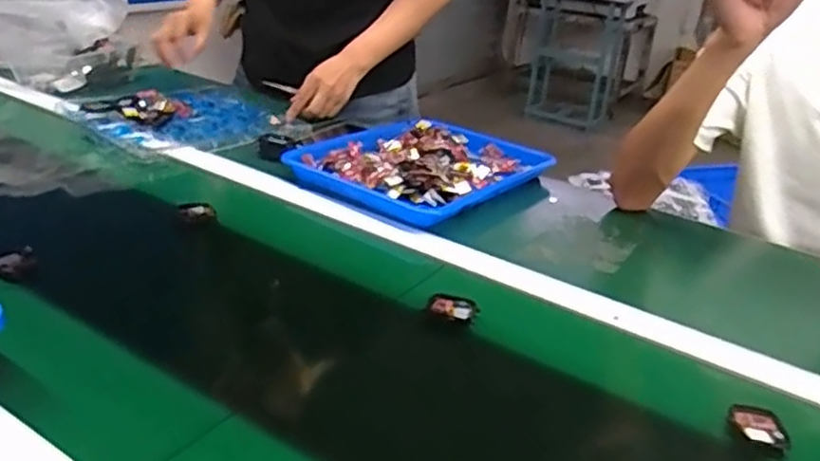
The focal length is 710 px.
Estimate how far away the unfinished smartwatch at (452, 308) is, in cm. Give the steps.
Endpoints: (427, 303), (477, 313)
True span: about 4.6 cm
Span in pixels = sqrt((477 - 427)^2 + (313 - 303)^2) = 51 px
Distance from the camera = focal length * true span / span in pixels = 710 * 4.6 / 51 = 64.0 cm
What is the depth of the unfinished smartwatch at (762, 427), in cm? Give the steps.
Endpoints: (728, 416), (787, 435)
True span: about 4.7 cm
Span in pixels = sqrt((787 - 728)^2 + (435 - 416)^2) = 62 px
Distance from the camera = focal length * true span / span in pixels = 710 * 4.7 / 62 = 53.8 cm
